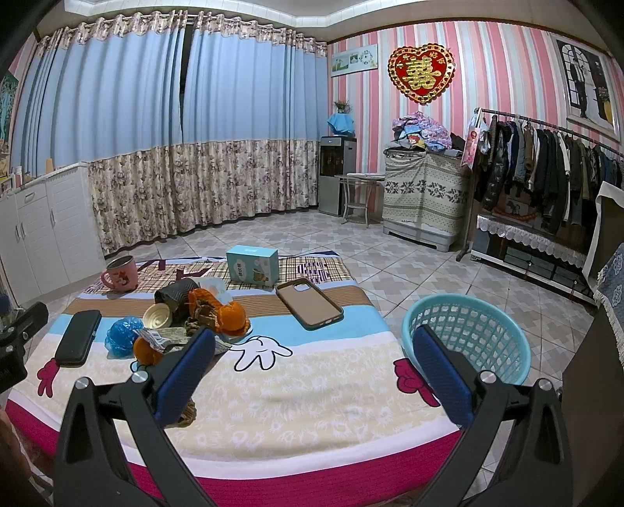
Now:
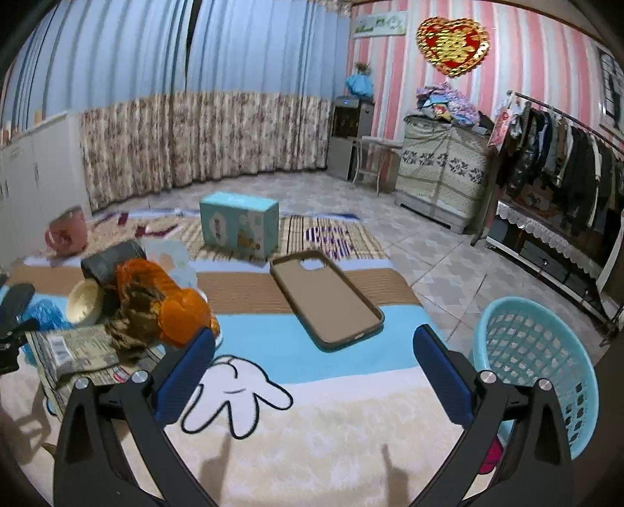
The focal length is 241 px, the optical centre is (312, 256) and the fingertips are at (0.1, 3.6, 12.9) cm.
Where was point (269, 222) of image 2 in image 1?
[273, 263]
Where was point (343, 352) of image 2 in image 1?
[319, 330]
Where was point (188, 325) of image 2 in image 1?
[236, 320]
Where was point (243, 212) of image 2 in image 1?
[256, 258]
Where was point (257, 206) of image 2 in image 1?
[264, 253]
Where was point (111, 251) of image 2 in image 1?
[176, 284]
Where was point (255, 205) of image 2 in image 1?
[263, 253]
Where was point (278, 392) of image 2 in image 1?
[284, 350]
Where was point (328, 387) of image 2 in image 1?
[310, 345]
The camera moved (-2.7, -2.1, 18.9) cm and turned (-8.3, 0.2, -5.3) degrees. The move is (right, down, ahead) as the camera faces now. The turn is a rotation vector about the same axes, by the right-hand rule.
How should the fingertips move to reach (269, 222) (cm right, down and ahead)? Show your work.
In image 1: (273, 263)
Lens distortion: small
With the camera's turn undone = (273, 263) rotated by (8.3, -0.2, 5.3) degrees = (273, 224)
Disparity in x = 273 - 269 = 4 px, too small to triangulate
Depth by eye ≈ 30.6 cm
Right of the camera ≈ -5.6 cm
Down from the camera ≈ -4.4 cm
From the fingertips = (right, down, depth) - fingertips = (-5.6, -4.4, 30.6) - (0.1, 3.6, 12.9) = (-5.7, -8.0, 17.7) cm
If I closed now, would that point be between the fingertips? no
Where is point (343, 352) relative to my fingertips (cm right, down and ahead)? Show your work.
In image 1: (319, 330)
Lens distortion: small
With the camera's turn undone = (319, 330) rotated by (8.3, -0.2, 5.3) degrees = (313, 293)
Disparity in y = 293 - 352 = -59 px
Pixels from centre = 293 - 256 = 37 px
Depth = (focal length × move down - pixels from centre × move ahead) / disparity = (241 × (-2.1) - 37 × 18.9) / (-59) = (-506.1 - 699.3) / (-59) = -1205.4 / (-59) = 20.4 cm
Right of the camera ≈ 2.8 cm
Down from the camera ≈ 8.7 cm
From the fingertips = (right, down, depth) - fingertips = (2.8, 8.7, 20.4) - (0.1, 3.6, 12.9) = (2.7, 5.1, 7.5) cm
If I closed now, would that point be between the fingertips? no
